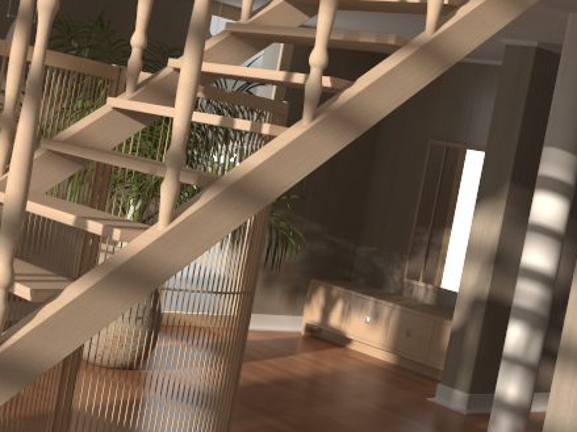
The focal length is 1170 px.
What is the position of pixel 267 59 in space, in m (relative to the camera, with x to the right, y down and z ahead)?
(-0.15, -1.19, 8.92)

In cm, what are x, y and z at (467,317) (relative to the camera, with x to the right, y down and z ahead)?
(116, 65, 747)

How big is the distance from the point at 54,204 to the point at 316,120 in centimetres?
80

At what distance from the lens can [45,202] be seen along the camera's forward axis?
3421 mm

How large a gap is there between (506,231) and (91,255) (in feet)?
12.2

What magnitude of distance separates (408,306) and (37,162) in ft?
17.1

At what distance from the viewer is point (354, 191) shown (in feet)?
31.8

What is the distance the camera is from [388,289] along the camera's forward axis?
9.51 m

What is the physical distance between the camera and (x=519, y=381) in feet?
19.4

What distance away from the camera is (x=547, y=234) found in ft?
19.3

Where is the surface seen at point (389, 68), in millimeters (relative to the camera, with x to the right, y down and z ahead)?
(300, -434, 3437)

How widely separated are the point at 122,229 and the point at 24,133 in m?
0.42

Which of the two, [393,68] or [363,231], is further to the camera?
[363,231]

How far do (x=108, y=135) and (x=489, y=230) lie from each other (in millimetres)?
3952

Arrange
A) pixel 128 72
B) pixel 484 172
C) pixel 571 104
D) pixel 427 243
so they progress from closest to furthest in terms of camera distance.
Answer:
pixel 128 72
pixel 571 104
pixel 484 172
pixel 427 243

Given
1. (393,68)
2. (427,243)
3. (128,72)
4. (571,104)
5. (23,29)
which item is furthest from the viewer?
(427,243)

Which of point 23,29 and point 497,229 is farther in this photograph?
point 497,229

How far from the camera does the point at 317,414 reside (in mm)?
6632

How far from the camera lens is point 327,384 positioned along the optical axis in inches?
297

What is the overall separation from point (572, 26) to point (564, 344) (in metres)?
2.23

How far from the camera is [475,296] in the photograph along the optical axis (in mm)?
7437

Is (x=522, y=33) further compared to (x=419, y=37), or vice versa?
(x=522, y=33)

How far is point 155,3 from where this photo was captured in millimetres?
8202
